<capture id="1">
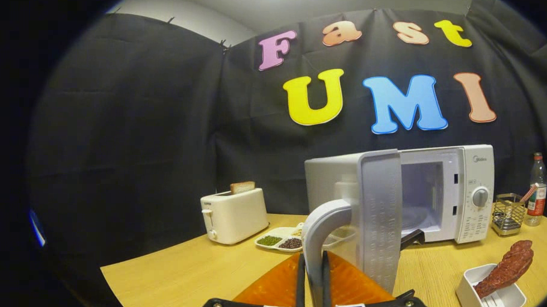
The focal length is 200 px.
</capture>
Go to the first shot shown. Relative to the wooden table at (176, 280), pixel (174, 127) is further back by 64.0 cm.
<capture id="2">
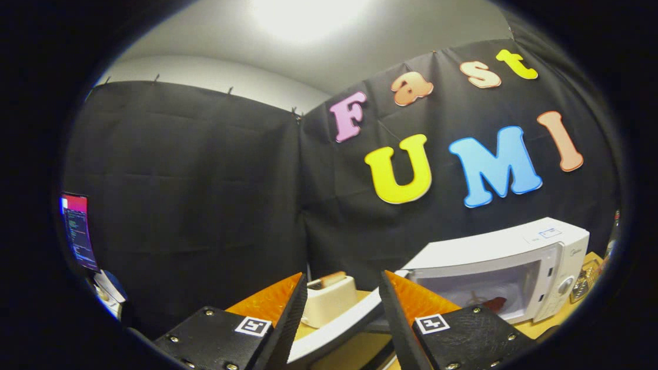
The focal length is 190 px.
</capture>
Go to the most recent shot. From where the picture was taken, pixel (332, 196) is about 99.5 cm away.
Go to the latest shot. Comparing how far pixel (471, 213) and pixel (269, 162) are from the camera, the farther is pixel (269, 162).
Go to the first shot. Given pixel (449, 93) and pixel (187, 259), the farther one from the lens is pixel (449, 93).
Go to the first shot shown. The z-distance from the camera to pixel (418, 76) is 62.6 cm.
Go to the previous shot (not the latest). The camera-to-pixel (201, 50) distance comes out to 111.7 cm.
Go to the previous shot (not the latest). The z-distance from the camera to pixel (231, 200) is 52.7 cm.
